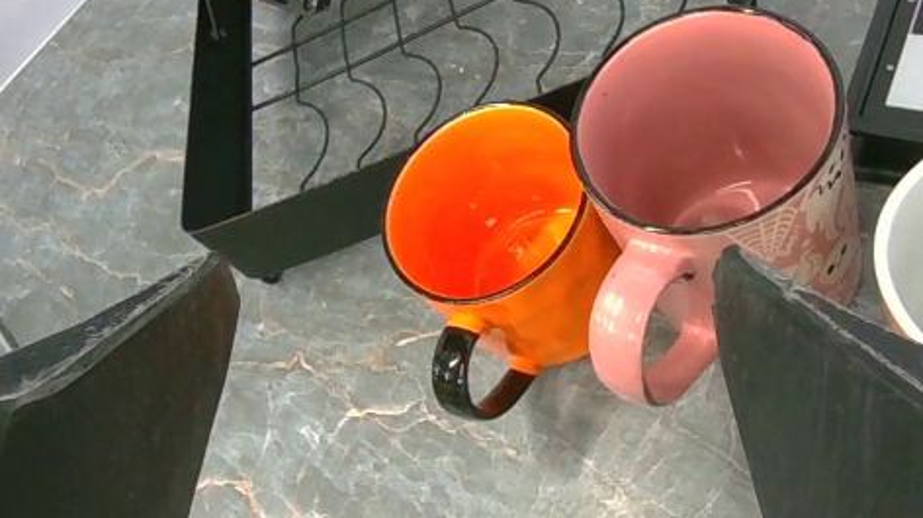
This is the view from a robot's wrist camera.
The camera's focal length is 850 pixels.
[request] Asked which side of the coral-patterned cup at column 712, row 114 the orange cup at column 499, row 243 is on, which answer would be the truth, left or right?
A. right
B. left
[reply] B
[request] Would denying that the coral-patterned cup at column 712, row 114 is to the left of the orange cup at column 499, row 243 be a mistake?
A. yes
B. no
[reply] B
